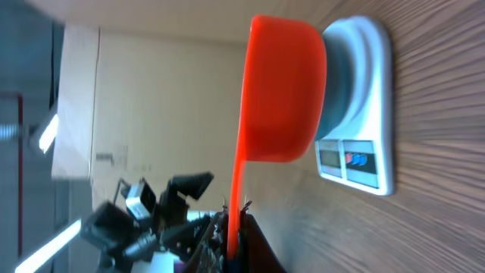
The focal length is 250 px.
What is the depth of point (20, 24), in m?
2.319
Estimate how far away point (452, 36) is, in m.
0.210
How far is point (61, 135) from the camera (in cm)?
99.0
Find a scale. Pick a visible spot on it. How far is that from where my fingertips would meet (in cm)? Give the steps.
Where the fingertips would meet: at (240, 225), depth ≈ 9.5 cm
Scale: at (354, 139), depth ≈ 30.9 cm
Ahead = object depth - fingertip depth = 30.9 - 9.5 = 21.4 cm
Right of the fingertips ≈ 14.3 cm
Down from the fingertips ≈ -2.9 cm
Total distance = √(ahead² + right² + down²) = √(21.4² + 14.3² + (-2.9)²) = 25.9 cm
